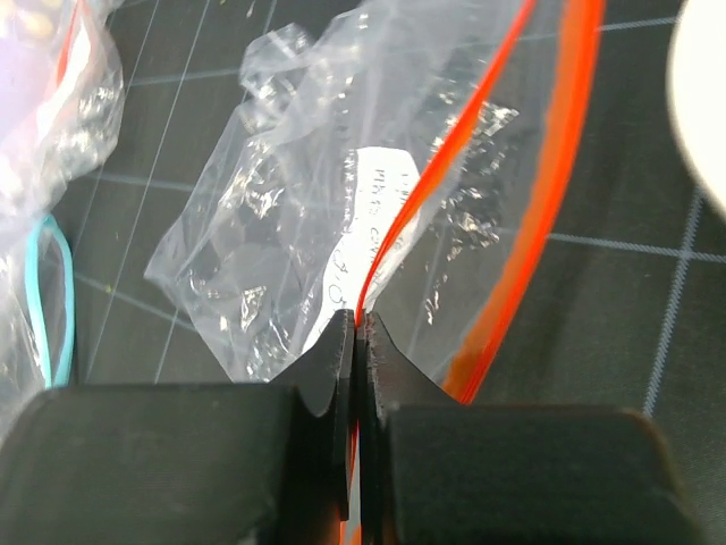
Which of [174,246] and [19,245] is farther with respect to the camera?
[19,245]

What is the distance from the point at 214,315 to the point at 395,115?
188mm

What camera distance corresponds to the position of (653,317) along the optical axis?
0.593 ft

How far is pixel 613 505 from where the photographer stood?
0.030m

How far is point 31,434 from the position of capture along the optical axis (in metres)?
0.032

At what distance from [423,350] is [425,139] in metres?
0.121

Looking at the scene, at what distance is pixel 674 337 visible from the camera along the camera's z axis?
0.175 meters

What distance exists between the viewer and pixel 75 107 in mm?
481

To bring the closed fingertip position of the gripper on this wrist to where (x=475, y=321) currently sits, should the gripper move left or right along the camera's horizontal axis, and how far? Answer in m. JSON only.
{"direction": "right", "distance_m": 0.058}

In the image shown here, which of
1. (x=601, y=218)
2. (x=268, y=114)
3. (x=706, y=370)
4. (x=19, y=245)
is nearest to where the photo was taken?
(x=706, y=370)

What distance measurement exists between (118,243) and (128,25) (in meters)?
0.281

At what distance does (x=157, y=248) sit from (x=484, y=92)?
29.6 centimetres

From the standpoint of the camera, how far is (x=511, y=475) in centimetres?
3.1

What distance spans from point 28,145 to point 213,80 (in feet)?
0.994

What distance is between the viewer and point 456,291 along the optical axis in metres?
0.230

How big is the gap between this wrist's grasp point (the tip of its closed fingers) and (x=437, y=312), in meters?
0.093

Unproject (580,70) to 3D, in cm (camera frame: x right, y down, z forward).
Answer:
(10.7, -10.0, 21.9)

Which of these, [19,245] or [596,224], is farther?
[19,245]

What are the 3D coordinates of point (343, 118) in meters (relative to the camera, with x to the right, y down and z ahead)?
(-0.014, -0.101, 0.294)

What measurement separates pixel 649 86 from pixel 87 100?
0.508 m

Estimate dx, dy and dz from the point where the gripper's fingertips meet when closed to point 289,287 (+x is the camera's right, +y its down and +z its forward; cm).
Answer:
(-4.6, -0.8, 13.8)

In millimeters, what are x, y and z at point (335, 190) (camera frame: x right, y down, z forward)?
(-19, -52, 283)

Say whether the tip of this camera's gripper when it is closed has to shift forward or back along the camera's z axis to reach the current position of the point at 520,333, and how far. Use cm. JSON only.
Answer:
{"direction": "forward", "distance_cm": 5.9}

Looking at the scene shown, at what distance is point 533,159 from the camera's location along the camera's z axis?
22.2 cm

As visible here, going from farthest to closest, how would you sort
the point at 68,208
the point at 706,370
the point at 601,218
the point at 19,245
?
the point at 68,208 → the point at 19,245 → the point at 601,218 → the point at 706,370

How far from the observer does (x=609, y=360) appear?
18.6 cm

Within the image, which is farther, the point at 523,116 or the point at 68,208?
the point at 68,208
